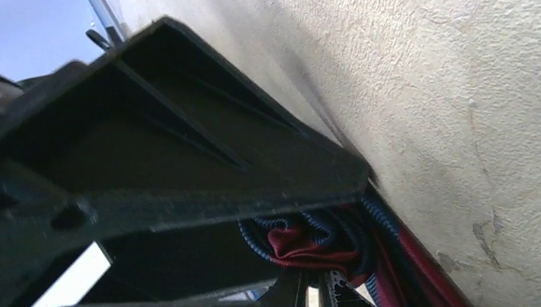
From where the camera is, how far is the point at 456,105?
0.273 feet

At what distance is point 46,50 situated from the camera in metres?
0.78

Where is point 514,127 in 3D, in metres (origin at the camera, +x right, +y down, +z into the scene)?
(0.046, -0.005, 0.072)

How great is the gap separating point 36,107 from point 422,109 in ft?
0.31

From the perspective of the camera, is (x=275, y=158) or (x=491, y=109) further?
(x=275, y=158)

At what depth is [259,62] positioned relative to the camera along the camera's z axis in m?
0.17

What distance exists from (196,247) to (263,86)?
7.4 centimetres

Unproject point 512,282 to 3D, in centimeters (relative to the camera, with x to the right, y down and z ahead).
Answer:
(5.7, 3.0, 8.8)

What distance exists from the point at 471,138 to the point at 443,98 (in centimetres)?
1.1

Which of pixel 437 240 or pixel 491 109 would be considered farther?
pixel 437 240

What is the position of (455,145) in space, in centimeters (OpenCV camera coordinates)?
(4.2, -0.2, 8.8)

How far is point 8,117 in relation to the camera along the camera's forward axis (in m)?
0.11

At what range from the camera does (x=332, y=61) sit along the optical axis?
0.399ft

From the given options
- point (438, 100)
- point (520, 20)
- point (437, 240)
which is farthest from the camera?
point (437, 240)

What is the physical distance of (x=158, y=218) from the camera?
109 millimetres

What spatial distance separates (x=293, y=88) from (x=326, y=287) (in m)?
0.08

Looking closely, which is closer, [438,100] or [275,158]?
[438,100]

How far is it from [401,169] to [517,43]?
5.3 cm

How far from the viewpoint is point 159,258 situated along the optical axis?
0.560 feet

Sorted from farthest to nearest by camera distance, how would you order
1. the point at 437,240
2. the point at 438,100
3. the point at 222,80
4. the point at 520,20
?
the point at 222,80 → the point at 437,240 → the point at 438,100 → the point at 520,20

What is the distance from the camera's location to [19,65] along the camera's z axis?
0.77 metres

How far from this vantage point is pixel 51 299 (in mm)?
164

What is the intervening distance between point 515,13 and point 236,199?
0.08m
